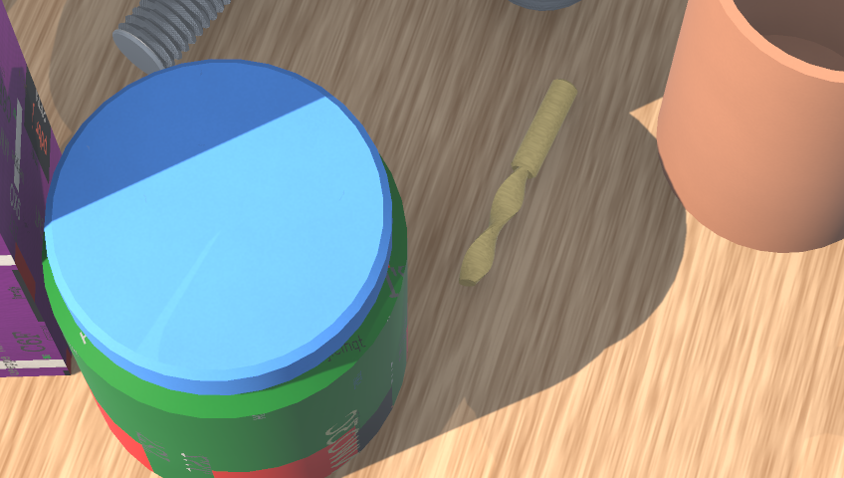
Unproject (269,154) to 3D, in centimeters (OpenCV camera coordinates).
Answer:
(-3.6, -2.0, 49.5)

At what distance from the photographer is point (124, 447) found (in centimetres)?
56.6

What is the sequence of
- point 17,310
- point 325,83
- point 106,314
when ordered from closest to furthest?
point 106,314
point 17,310
point 325,83

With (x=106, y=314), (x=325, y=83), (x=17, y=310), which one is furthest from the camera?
(x=325, y=83)

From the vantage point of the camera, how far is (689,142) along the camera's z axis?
0.568 metres

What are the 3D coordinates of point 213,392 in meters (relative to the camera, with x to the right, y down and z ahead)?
(-0.048, 0.036, 0.485)

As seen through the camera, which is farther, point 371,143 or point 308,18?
point 308,18

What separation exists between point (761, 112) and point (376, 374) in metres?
0.116

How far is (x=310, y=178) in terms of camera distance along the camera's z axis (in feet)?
1.616

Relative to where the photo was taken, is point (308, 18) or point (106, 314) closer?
point (106, 314)

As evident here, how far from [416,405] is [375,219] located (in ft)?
0.337

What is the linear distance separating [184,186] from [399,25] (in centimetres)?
14.7

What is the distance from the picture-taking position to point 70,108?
611 millimetres

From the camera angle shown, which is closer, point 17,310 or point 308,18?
point 17,310

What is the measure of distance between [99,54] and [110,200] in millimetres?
136

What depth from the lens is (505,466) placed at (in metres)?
0.572

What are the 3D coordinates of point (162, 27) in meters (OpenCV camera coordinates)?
(-0.074, -0.060, 0.594)

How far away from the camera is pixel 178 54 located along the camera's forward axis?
601mm

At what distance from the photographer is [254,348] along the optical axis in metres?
0.477

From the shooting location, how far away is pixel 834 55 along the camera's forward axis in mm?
613

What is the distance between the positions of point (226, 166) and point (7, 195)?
5.2 cm

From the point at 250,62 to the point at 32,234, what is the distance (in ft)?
0.237

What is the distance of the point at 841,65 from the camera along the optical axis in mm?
612
